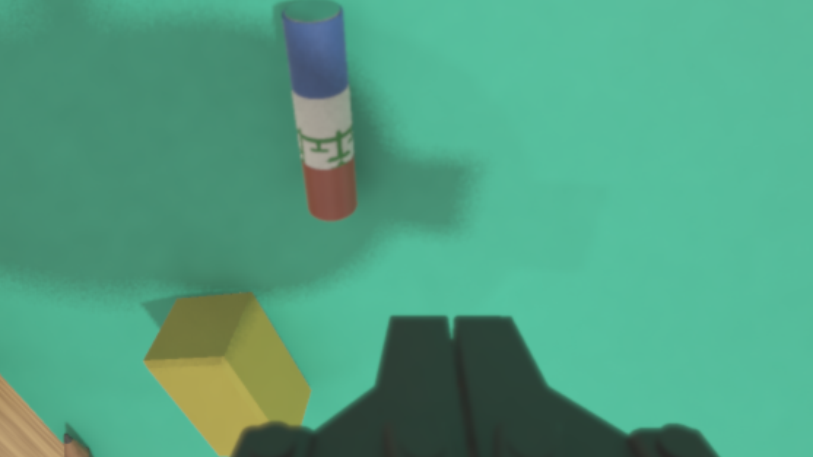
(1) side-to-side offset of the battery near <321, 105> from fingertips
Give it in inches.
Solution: Left: 0.8 in.
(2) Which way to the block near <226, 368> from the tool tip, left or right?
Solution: Left.
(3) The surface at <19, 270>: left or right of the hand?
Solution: Left.
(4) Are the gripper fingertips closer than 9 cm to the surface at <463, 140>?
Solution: Yes.
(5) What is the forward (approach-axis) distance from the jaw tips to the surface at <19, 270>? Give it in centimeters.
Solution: 7.9 cm.
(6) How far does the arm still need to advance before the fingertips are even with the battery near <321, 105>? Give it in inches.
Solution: 1.5 in.
